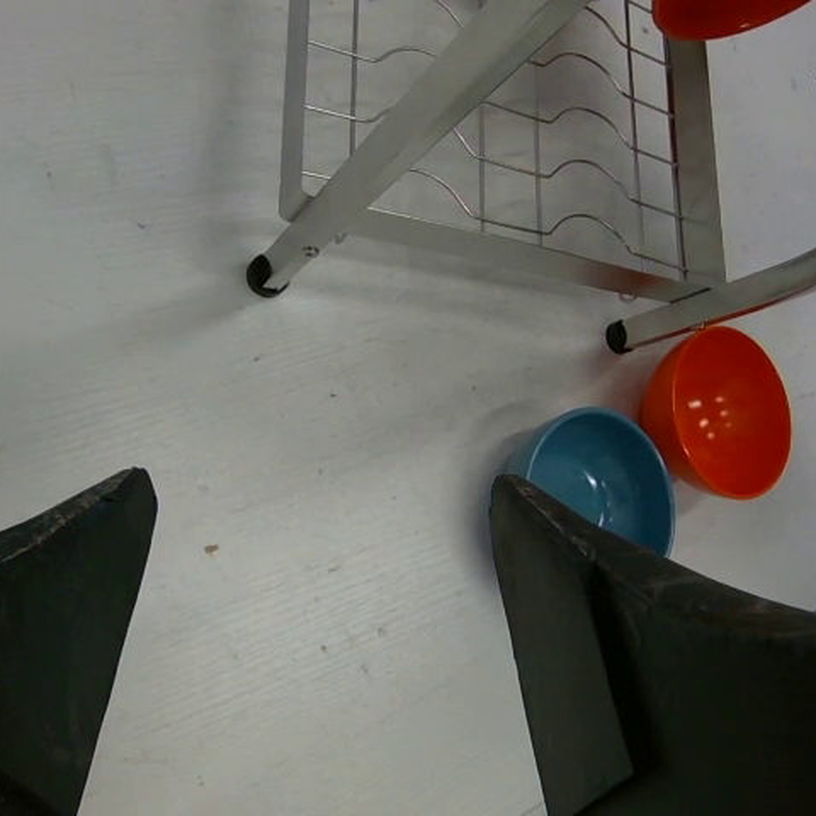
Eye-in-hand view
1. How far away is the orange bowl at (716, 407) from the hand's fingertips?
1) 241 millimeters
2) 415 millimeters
2
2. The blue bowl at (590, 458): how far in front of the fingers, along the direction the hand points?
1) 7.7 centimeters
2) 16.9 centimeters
2
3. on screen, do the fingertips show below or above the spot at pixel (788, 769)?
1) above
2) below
1
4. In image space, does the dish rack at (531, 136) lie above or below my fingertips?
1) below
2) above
2
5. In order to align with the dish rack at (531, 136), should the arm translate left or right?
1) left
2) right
2
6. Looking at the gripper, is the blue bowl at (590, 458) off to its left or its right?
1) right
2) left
1
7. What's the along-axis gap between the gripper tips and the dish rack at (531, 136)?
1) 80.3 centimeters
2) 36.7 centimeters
2
